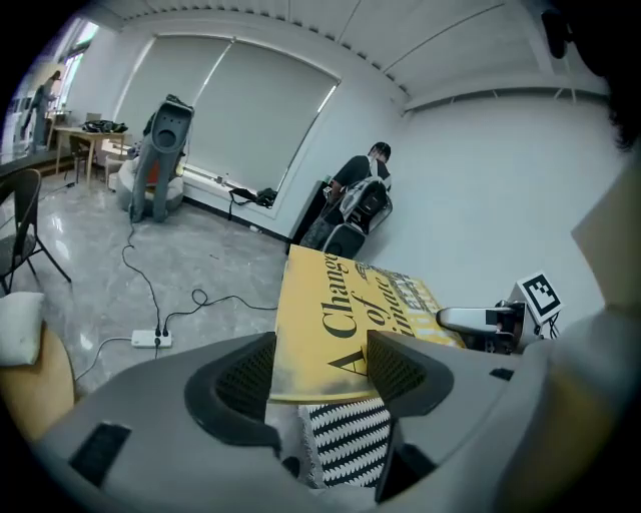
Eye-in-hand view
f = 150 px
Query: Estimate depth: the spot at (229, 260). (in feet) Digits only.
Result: 4.5
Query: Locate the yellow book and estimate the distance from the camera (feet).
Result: (345, 331), 0.3 feet
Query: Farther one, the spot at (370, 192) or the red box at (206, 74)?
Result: red box not visible
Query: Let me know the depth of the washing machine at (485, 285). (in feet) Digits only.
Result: not in this picture
